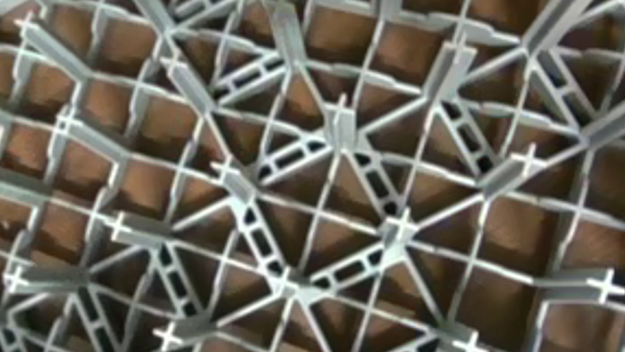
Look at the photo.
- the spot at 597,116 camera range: 368 millimetres
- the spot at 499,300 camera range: 370 millimetres
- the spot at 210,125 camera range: 380 millimetres
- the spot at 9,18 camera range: 408 millimetres
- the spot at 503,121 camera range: 376 millimetres
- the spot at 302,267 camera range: 367 millimetres
